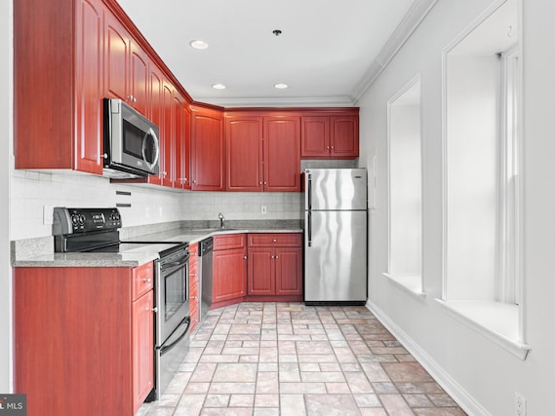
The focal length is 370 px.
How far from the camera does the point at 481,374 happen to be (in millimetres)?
1985

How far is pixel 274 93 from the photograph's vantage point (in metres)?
4.63

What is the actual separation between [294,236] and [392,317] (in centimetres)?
155

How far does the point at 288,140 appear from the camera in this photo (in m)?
4.82

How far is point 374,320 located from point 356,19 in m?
2.83

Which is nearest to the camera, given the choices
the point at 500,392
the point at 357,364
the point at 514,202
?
the point at 500,392

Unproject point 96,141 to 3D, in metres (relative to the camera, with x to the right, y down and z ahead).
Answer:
(-1.06, -0.39, 2.15)

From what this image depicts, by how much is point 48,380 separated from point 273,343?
70.0 inches

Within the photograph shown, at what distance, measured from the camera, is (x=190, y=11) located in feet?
8.79

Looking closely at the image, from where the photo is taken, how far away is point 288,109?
480cm

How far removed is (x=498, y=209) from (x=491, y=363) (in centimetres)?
97

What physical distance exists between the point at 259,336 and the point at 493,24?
9.39ft

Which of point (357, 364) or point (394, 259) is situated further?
point (394, 259)

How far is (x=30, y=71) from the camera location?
6.32ft

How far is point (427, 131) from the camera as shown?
2650 mm

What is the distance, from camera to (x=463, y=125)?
236 centimetres

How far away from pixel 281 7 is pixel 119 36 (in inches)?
44.8

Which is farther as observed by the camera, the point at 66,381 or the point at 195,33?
the point at 195,33

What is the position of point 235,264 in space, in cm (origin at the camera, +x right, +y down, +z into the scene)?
(-50, 68, 445)

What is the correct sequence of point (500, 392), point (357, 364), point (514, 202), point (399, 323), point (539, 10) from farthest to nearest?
point (399, 323), point (357, 364), point (514, 202), point (500, 392), point (539, 10)

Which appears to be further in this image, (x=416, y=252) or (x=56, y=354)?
(x=416, y=252)

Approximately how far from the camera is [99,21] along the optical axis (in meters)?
2.22

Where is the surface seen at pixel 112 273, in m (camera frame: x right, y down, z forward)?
(-0.84, 0.33, 1.88)
